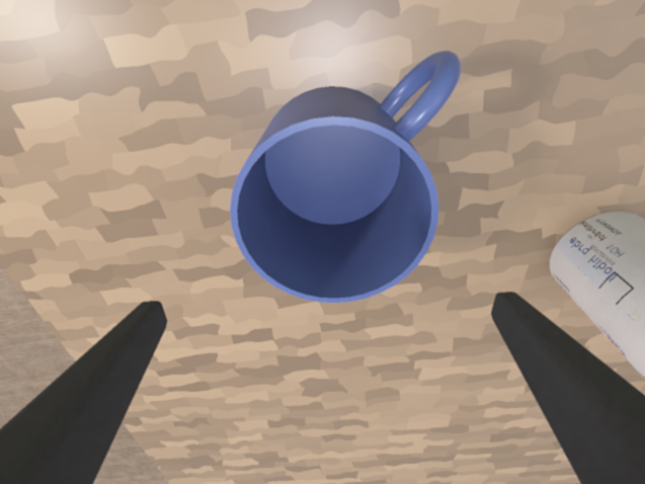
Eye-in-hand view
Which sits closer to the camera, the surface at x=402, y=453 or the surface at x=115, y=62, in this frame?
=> the surface at x=115, y=62
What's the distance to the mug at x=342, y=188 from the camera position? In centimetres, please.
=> 22.8 centimetres
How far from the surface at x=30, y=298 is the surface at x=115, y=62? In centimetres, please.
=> 21.1 centimetres
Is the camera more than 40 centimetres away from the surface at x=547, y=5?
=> no
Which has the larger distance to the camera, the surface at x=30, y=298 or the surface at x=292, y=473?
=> the surface at x=292, y=473
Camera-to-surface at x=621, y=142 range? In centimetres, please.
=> 21.4 centimetres
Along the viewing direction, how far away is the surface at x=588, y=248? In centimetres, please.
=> 22.2 centimetres
